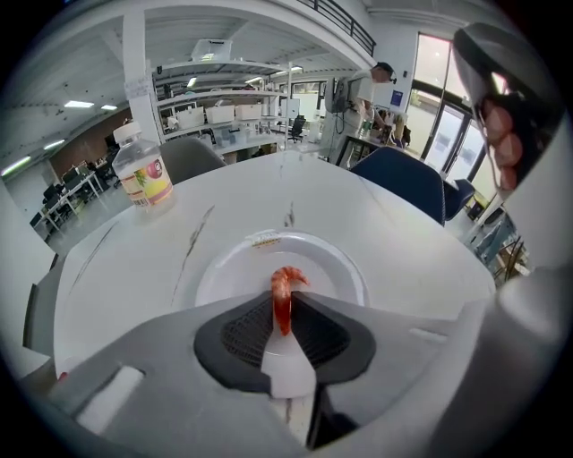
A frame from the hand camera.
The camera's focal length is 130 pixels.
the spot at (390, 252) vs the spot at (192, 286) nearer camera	the spot at (192, 286)
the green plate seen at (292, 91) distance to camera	green plate not found
